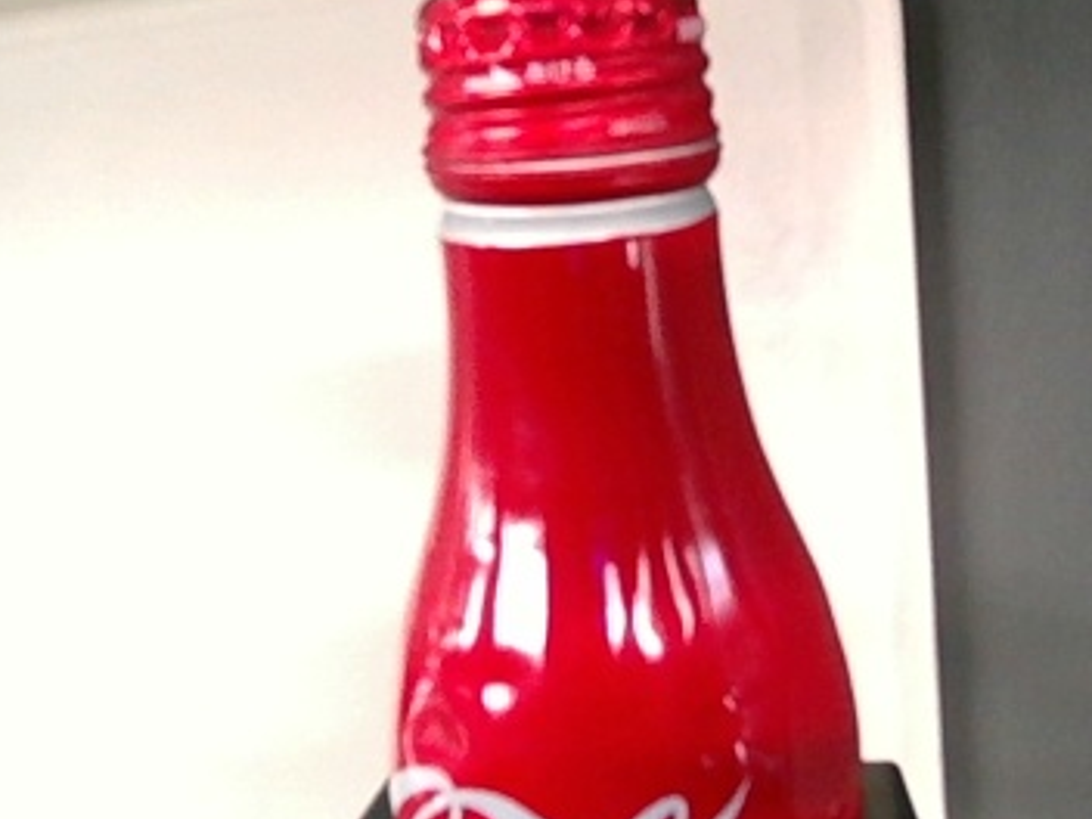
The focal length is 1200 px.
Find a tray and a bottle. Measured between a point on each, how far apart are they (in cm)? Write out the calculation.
Tray: pixel (79, 327), depth ≈ 33.6 cm
Bottle: pixel (628, 749), depth ≈ 10.4 cm
Offset in the image plane ≈ 17.9 cm
Depth offset = 33.6 - 10.4 = 23.2 cm
Total distance = √(offset in the image plane² + depth offset²) = √(17.9² + 23.2²) = 29.3 cm
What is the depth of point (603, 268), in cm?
10.0
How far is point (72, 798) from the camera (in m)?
0.367
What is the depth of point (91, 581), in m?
0.351
